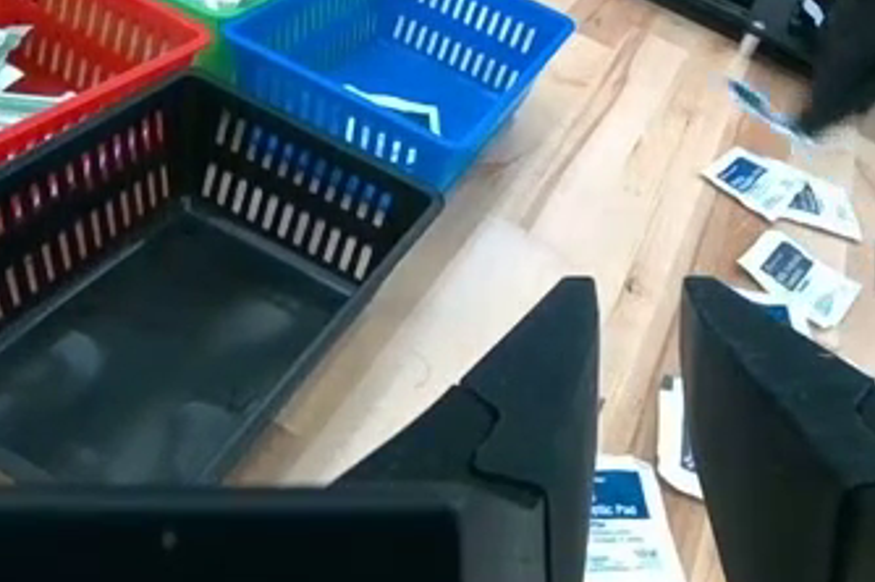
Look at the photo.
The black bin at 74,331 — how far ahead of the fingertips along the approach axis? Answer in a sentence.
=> The forward offset of the black bin at 74,331 from the gripper's fingertips along the tool axis is 14.0 centimetres.
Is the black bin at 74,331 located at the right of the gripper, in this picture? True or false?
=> false
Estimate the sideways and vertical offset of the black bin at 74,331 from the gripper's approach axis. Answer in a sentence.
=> The in-plane displacement from the gripper axis to the black bin at 74,331 amounts to 16.9 centimetres left and 8.5 centimetres down.
